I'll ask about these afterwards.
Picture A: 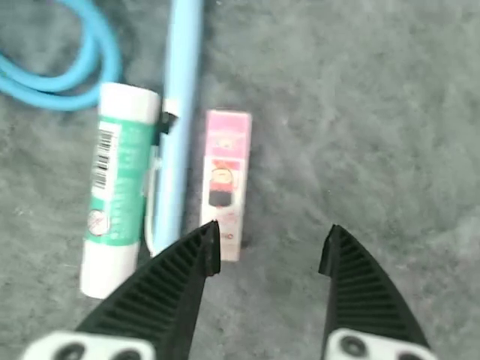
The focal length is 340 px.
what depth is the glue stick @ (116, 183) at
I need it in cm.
Around 12.8 centimetres.
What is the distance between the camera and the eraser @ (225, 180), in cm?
Its depth is about 13.6 centimetres.
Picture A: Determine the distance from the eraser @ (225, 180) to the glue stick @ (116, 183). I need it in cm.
Just about 4.2 centimetres.
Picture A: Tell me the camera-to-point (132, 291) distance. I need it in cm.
About 9.2 centimetres from the camera.
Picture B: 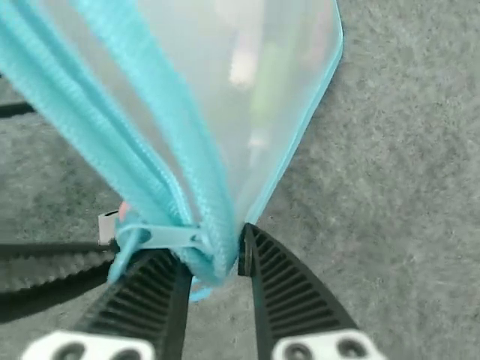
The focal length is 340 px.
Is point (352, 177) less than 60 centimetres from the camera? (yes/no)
yes
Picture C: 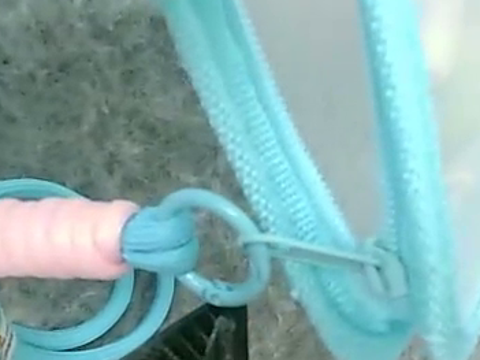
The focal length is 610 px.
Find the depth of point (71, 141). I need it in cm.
Somewhere near 18.5 centimetres.
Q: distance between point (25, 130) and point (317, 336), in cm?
It comes to 11.2 centimetres.
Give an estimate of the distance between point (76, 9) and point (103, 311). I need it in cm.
Best guess: 8.8 centimetres.
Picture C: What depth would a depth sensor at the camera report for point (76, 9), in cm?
It's roughly 18.7 centimetres from the lens.
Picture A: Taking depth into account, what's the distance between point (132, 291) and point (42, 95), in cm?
roughly 9.1 centimetres
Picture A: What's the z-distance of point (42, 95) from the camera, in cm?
It's roughly 13.4 centimetres from the lens.
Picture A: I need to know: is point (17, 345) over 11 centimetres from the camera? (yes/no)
yes
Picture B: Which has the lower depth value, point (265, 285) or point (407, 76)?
The nearer one is point (265, 285).
